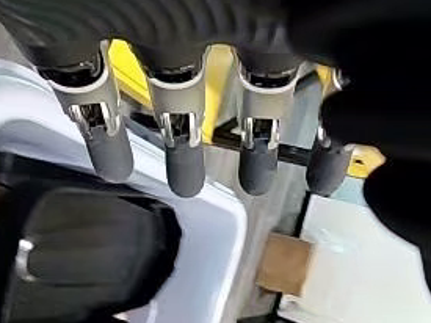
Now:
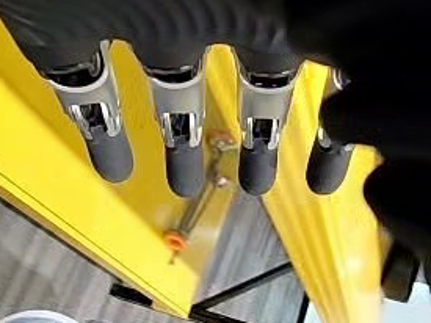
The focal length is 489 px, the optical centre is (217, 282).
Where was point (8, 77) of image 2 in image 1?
out of view
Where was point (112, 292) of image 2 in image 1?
[130, 118]
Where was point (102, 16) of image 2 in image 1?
on the gripper
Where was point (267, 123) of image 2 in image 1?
on the gripper
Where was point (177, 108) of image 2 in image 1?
on the gripper
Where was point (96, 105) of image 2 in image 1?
on the gripper
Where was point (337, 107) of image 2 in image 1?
on the gripper
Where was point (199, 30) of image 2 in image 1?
on the gripper
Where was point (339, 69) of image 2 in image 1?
on the gripper
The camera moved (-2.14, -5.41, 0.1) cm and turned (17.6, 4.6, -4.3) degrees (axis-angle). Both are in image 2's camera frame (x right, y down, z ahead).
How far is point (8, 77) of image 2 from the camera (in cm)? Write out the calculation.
Match in image 1: out of view, so can't triangulate
Estimated depth ≈ 49.0 cm
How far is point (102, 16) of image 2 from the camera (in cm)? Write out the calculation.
Match in image 1: it moves with the camera, so can't triangulate
Estimated depth ≈ 8.7 cm
